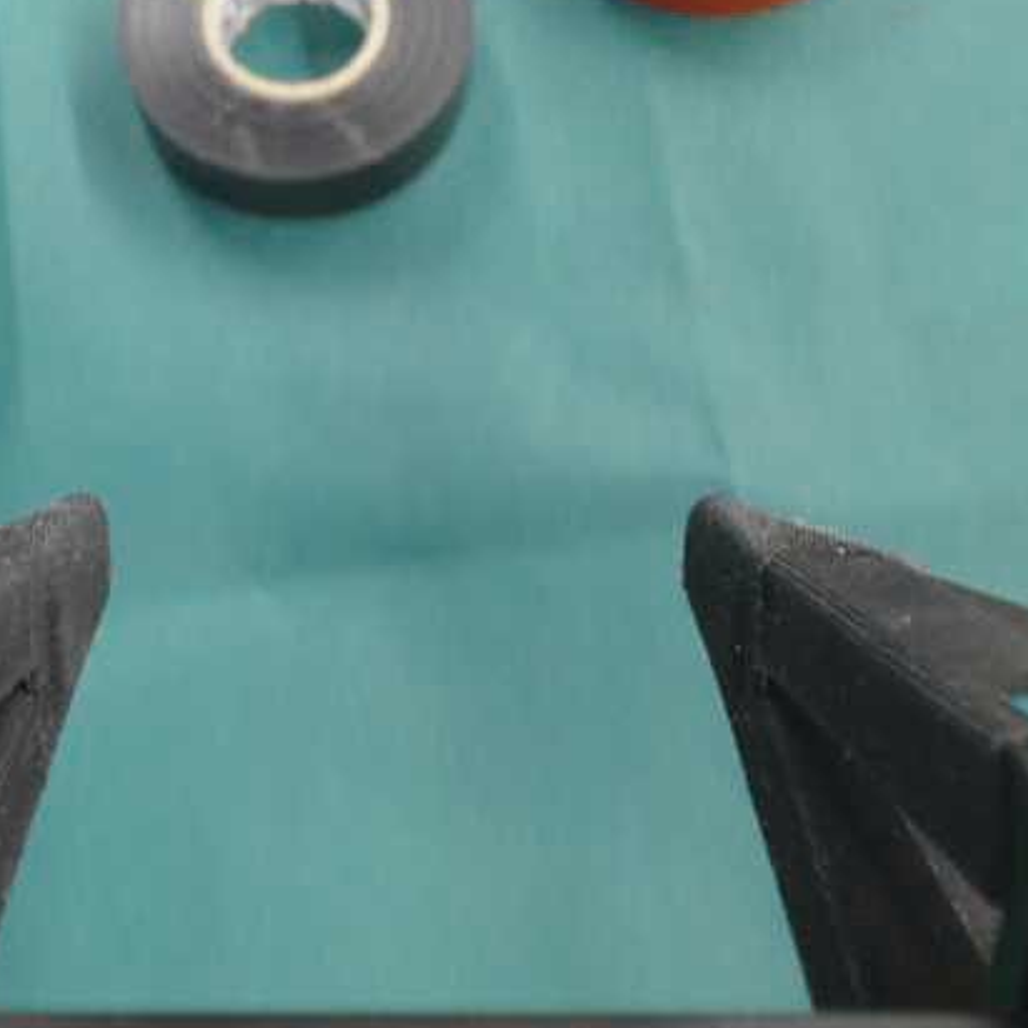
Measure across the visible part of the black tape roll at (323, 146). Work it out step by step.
True size: about 6.8 cm
Edge pixels: (123, 50), (471, 50)
Size in the image = 471 - 123 = 348 px
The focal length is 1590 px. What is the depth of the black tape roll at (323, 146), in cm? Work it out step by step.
Depth = focal length * true size / size in the image = 1590 * 6.8 / 348 = 31.1 cm
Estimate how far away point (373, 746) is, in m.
0.292
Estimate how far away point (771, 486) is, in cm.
30.3
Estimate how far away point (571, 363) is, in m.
0.312
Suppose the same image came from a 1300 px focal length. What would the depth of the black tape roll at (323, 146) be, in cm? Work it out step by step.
Depth = focal length * true size / size in the image = 1300 * 6.8 / 348 = 25.4 cm
